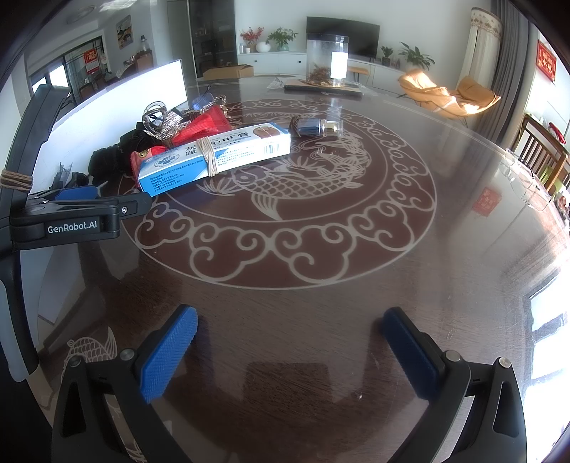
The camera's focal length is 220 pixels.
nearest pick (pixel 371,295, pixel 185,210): pixel 371,295
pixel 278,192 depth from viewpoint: 17.3 cm
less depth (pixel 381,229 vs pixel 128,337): pixel 128,337
